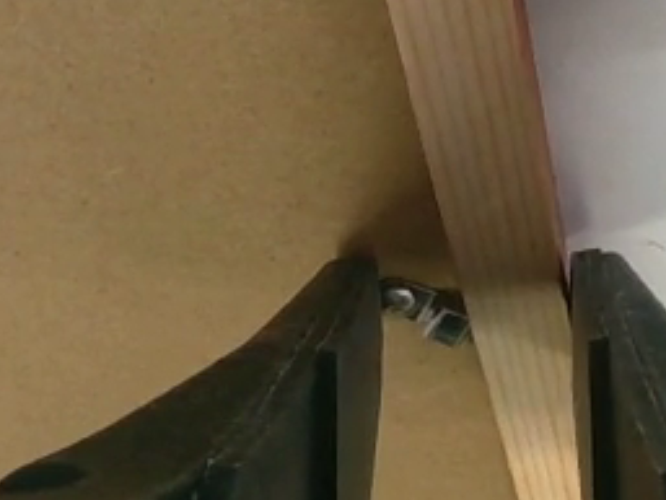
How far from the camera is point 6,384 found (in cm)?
19.6

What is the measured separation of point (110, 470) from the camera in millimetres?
79

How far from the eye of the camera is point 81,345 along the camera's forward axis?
18.6cm

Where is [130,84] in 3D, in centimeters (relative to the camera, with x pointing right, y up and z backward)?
(-2.7, 2.3, -14.4)

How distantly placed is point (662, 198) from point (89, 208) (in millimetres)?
87

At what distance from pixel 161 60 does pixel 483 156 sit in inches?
1.77

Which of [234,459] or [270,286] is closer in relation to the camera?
[234,459]

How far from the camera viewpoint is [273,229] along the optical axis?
16.1cm

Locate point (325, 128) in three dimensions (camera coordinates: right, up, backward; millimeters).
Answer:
(-1, 17, -145)

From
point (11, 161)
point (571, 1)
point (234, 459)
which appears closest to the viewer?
point (234, 459)

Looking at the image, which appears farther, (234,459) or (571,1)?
(571,1)

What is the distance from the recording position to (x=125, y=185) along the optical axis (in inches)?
6.25

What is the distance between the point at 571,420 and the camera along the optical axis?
172mm

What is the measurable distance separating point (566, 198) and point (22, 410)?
0.358 ft

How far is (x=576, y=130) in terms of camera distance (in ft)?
0.466

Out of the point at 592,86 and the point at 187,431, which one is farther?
the point at 592,86

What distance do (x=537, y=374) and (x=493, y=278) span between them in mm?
23

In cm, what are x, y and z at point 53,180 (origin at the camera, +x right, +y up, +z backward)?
(-4.1, 1.1, -16.0)

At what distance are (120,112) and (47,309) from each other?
0.047 meters

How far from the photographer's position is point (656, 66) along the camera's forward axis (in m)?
0.132

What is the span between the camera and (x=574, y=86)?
5.38 inches

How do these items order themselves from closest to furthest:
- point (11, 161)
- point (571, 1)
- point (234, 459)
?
point (234, 459) → point (571, 1) → point (11, 161)

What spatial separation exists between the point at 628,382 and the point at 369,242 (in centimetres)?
7.1
